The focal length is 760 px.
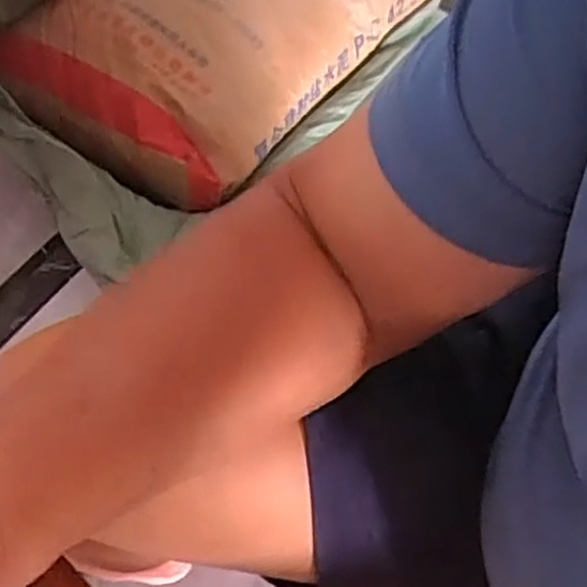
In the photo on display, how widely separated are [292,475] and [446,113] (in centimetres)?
19.9

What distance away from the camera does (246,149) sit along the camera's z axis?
0.990m

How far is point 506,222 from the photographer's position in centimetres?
28.7

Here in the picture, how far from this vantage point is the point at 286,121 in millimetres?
1032

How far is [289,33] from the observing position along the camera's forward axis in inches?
40.56

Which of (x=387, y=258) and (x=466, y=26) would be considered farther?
(x=387, y=258)

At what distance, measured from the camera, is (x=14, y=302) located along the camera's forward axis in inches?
38.94

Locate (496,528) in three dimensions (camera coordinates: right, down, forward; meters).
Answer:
(0.100, 0.117, 0.394)

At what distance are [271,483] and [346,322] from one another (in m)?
0.105

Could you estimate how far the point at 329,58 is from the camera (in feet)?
3.530

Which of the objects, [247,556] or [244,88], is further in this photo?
[244,88]

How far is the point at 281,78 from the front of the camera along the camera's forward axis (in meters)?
1.020

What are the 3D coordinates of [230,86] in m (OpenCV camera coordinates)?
(-0.083, -0.271, 0.986)

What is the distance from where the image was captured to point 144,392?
27.6 cm

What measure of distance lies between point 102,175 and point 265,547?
614 mm

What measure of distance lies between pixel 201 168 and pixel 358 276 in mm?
659

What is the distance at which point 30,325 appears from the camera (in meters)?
0.971

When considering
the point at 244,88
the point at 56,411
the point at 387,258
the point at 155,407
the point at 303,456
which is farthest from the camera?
the point at 244,88

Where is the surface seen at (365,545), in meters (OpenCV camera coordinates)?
(0.038, 0.136, 0.418)

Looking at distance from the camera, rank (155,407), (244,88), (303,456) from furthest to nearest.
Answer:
(244,88) > (303,456) > (155,407)

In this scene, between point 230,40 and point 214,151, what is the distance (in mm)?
158

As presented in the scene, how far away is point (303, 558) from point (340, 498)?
0.140ft
